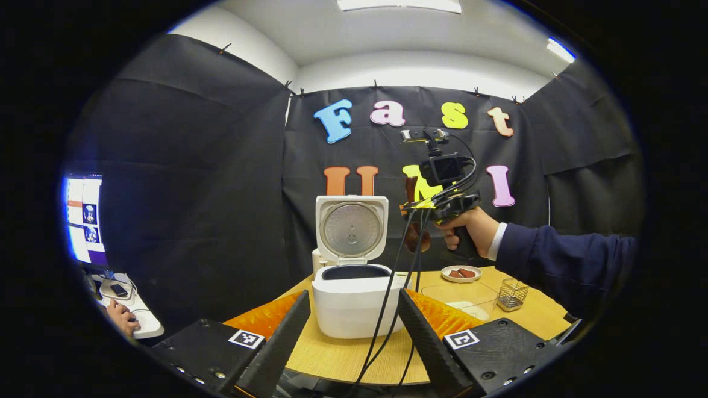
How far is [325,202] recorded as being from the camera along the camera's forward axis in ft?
1.86

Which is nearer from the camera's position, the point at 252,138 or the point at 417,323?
the point at 417,323

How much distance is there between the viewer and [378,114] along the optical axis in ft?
3.71

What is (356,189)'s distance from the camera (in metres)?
1.11

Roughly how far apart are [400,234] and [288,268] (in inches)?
28.30

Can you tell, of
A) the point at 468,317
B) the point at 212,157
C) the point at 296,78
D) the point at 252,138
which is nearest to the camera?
the point at 468,317

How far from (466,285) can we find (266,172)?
1.18m

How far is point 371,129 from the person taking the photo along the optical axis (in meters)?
1.14

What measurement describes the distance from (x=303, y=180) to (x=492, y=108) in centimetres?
147.3

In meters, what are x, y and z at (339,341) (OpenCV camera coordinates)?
(-0.038, 0.376, 0.328)

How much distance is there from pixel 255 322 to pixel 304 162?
1.15 m

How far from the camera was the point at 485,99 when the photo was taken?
39.60 inches

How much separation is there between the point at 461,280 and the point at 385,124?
1.07 metres

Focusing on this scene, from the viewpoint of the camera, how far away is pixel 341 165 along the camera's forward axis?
1141 mm

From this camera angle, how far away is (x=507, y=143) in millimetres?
936

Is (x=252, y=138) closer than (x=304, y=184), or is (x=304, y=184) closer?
(x=252, y=138)

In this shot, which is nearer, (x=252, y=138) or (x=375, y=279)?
(x=375, y=279)

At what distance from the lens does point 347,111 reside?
3.815ft

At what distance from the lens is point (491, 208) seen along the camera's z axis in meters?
0.92

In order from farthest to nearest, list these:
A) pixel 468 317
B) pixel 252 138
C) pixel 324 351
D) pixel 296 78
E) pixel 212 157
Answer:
pixel 296 78, pixel 252 138, pixel 212 157, pixel 324 351, pixel 468 317

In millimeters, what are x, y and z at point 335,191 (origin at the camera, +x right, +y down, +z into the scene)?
(-110, -49, 1119)

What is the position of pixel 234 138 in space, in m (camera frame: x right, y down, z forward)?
(-0.616, -0.363, 0.802)

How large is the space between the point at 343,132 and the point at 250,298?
124.1 cm
